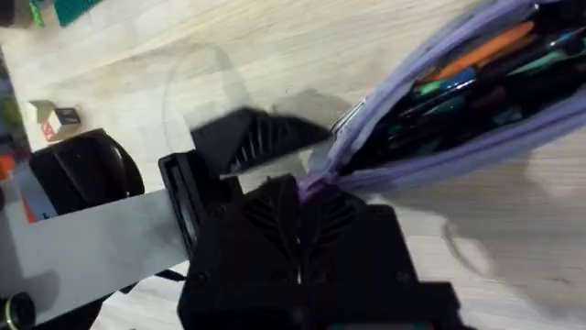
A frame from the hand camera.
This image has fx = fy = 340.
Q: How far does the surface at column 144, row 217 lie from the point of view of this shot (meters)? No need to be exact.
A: 0.23 m
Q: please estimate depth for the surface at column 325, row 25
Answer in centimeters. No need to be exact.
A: 30 cm
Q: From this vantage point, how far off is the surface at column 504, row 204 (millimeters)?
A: 264 mm
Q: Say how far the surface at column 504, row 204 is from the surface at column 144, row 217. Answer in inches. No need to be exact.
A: 11 in
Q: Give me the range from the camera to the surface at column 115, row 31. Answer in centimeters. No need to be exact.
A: 45 cm
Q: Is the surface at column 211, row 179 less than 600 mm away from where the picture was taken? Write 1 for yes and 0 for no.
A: 1
